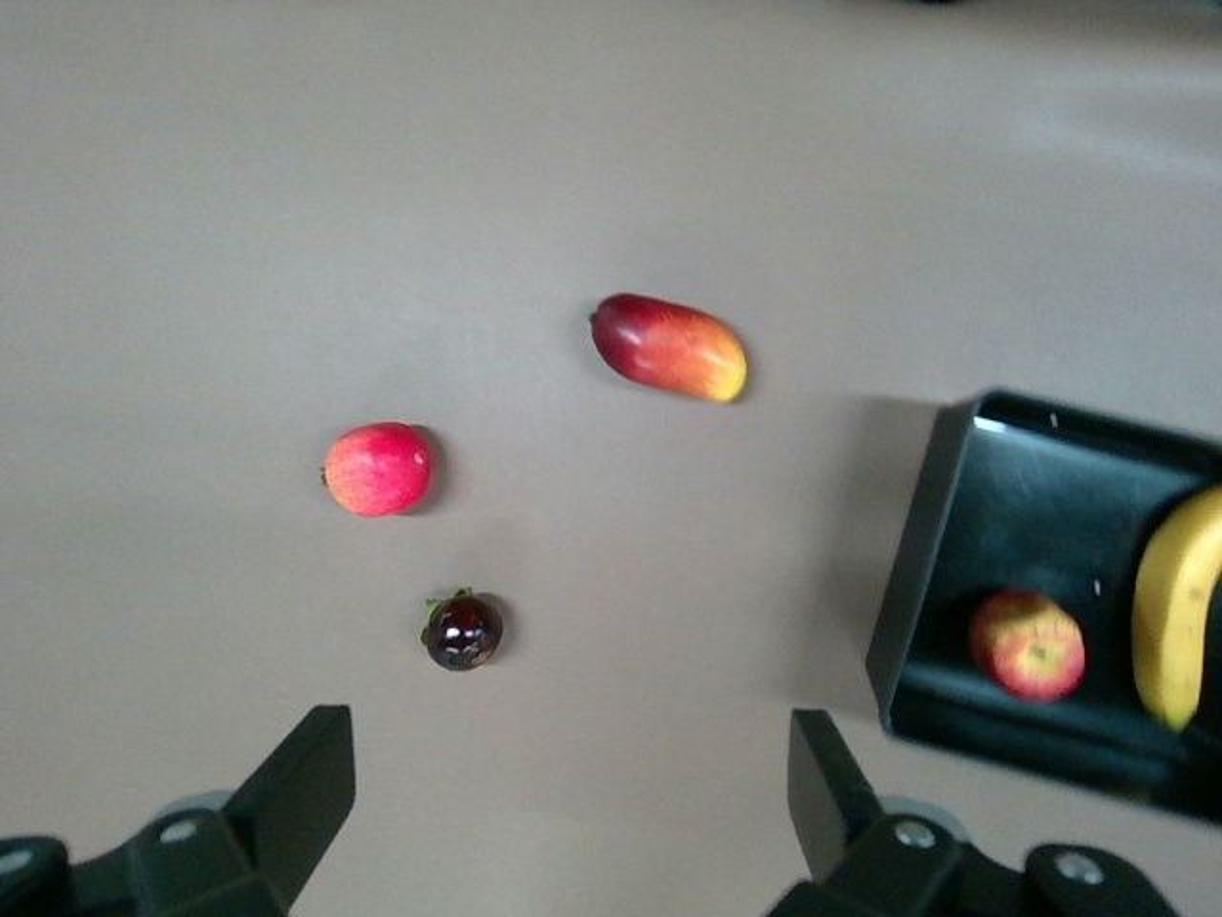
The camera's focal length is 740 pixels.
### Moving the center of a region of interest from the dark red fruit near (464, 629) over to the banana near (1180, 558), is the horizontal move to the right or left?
right

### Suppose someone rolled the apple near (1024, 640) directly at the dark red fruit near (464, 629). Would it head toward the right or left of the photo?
left

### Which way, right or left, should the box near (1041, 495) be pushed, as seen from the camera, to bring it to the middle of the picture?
left

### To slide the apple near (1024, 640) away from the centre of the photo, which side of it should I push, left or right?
left

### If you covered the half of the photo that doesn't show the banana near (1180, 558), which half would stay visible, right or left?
right

